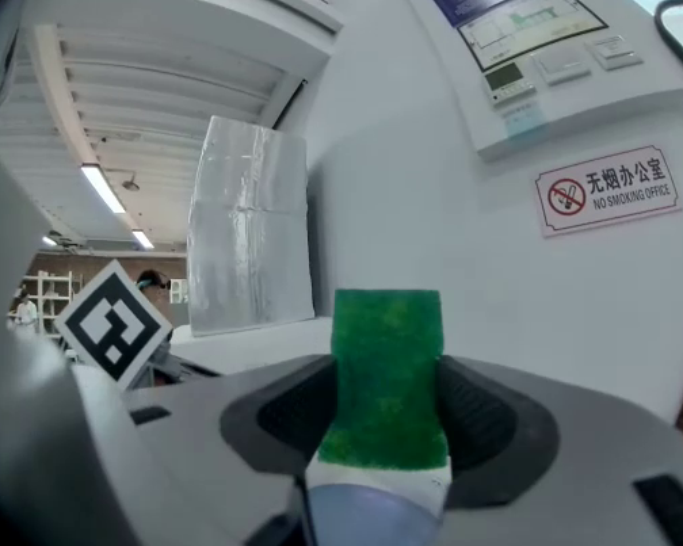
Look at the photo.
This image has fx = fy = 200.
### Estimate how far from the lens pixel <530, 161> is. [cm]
23.5 cm.

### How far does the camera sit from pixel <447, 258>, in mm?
It's 387 mm away.

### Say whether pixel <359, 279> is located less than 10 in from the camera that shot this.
No.

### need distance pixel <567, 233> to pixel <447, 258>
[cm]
My estimate is 23.2 cm.

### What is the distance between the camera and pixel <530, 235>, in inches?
Around 10.0 in.

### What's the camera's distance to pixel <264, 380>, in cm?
About 8.1 cm from the camera.

